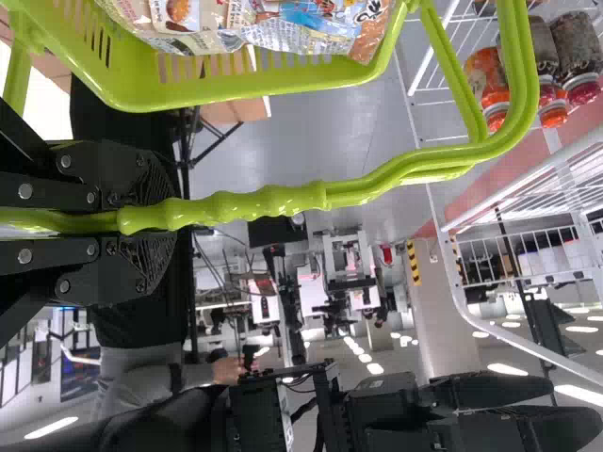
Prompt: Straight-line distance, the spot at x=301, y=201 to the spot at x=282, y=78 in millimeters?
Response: 226 millimeters

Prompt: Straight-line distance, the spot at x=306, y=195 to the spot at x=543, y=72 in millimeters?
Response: 542 millimeters

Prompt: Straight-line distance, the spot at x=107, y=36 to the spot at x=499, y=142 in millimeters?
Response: 303 millimeters

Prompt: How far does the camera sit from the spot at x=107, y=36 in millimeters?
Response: 299 millimeters

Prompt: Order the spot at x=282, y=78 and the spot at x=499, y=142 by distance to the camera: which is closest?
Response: the spot at x=499, y=142

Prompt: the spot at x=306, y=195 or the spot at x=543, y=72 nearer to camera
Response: the spot at x=306, y=195

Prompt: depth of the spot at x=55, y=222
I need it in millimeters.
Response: 144 millimeters

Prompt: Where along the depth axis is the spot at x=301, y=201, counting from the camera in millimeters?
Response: 166 millimeters

